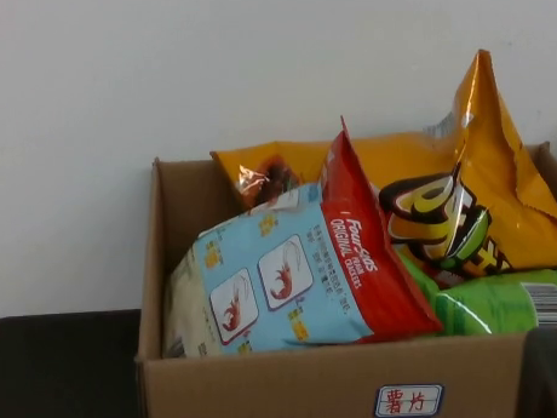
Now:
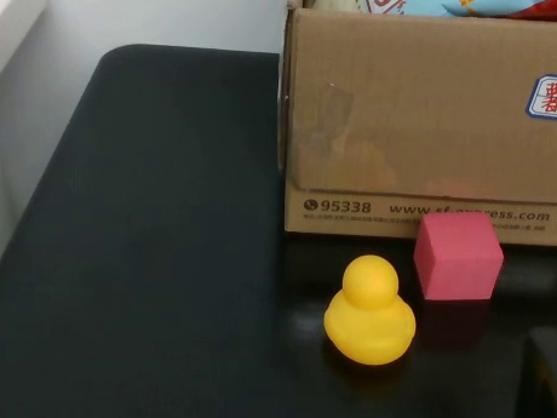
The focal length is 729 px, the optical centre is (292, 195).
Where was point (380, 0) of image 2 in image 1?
[228, 325]
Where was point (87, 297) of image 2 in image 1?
out of view
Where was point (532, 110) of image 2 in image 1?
[378, 414]
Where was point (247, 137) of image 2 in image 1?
out of view
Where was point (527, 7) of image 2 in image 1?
[354, 340]
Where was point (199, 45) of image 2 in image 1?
[69, 312]
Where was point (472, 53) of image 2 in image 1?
[315, 379]
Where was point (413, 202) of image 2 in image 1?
out of view
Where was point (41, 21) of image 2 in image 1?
out of view
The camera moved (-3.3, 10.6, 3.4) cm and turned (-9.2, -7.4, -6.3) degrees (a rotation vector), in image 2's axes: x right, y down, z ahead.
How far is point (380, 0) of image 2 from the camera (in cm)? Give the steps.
Same point in image 1: (228, 325)
Lens distortion: small
Without the rotation = (228, 325) rotated by (9.2, 7.4, 6.3) degrees = (315, 204)
Shift in y = 204 - 0 = 204 px
Pixels from centre = 204 - 195 = 9 px
Depth = (focal length * move down - pixels from centre * move ahead) / shift = (729 * 10.6 - 9 * 3.4) / 204 = (7727.4 - 30.6) / 204 = 7696.8 / 204 = 37.7 cm
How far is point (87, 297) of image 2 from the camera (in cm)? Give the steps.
Same point in image 1: out of view, so can't triangulate
Depth ≈ 39.5 cm
